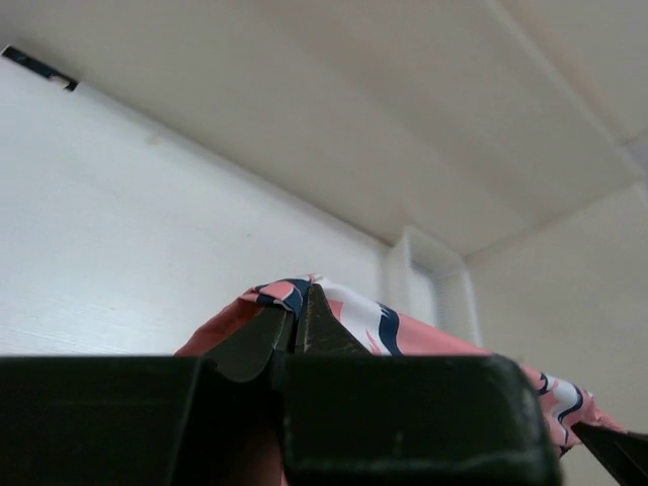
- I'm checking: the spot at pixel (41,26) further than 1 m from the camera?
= no
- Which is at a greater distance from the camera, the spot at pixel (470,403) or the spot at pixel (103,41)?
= spot at pixel (103,41)
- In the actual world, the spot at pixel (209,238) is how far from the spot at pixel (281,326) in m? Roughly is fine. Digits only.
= 0.68
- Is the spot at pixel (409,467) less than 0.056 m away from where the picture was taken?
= yes
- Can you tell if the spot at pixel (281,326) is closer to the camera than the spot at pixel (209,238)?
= yes
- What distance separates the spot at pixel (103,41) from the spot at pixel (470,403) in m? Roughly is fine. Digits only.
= 0.80
